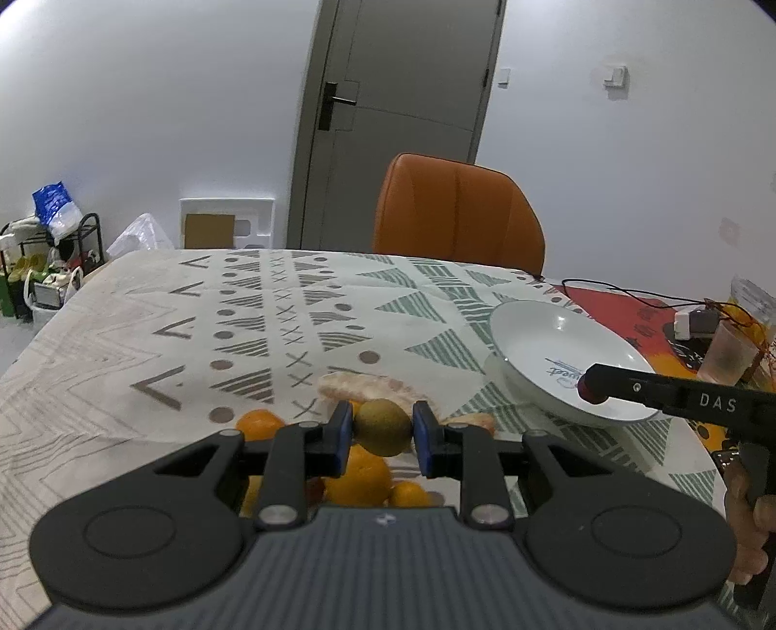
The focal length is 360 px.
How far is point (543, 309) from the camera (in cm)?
40.0
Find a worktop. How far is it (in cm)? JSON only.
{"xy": [146, 339], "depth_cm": 27.5}
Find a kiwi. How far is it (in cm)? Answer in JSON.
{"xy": [382, 427], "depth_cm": 13.1}
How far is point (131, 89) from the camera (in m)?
1.054
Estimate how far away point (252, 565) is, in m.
0.044
